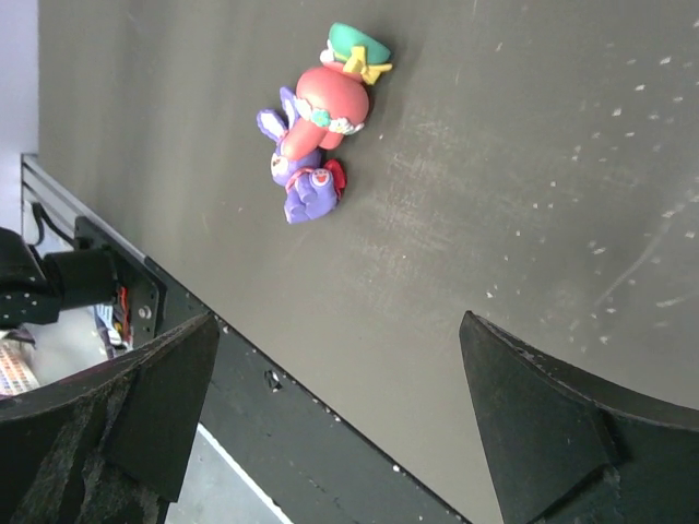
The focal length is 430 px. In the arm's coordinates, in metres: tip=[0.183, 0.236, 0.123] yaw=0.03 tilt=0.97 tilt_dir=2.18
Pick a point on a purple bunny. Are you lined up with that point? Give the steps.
Purple bunny: at (297, 176)
Spot straight below the gripper: (465, 285)
Error right in the picture ≈ -0.097 m
Error up in the picture ≈ 0.062 m
Picture right, in the arm's axes = (cos(yaw), sin(yaw)) = (cos(0.03), sin(0.03)) = (1.000, 0.030)
Picture up, in the arm's axes = (-sin(yaw), cos(yaw)) = (-0.030, 1.000)
Move = error right * picture right + error up * picture up = -0.097 * (1.000, 0.030) + 0.062 * (-0.030, 1.000) = (-0.099, 0.059) m
Goal = tip + move = (0.183, 0.236) + (-0.099, 0.059) = (0.084, 0.295) m
Distance to move = sqrt((-0.099)^2 + 0.059^2) = 0.115 m
Lined up (within 0.02 m)? 0.115 >= 0.02, so no
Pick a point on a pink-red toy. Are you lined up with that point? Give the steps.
Pink-red toy: at (329, 104)
Spot straight below the gripper: (465, 285)
Error right in the picture ≈ -0.062 m
Error up in the picture ≈ 0.097 m
Picture right, in the arm's axes = (cos(yaw), sin(yaw)) = (cos(0.03), sin(0.03)) = (1.000, 0.030)
Picture up, in the arm's axes = (-sin(yaw), cos(yaw)) = (-0.030, 1.000)
Move = error right * picture right + error up * picture up = -0.062 * (1.000, 0.030) + 0.097 * (-0.030, 1.000) = (-0.065, 0.095) m
Goal = tip + move = (0.183, 0.236) + (-0.065, 0.095) = (0.118, 0.331) m
Distance to move = sqrt((-0.065)^2 + 0.095^2) = 0.115 m
Lined up (within 0.02 m)? 0.115 >= 0.02, so no
